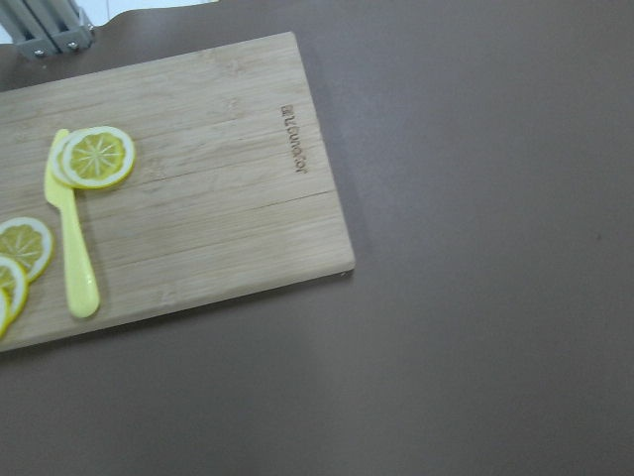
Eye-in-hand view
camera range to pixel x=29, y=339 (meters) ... 0.339
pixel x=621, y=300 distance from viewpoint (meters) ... 0.351
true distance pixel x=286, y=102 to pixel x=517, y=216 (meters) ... 0.221
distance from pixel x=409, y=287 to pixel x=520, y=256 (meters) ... 0.094
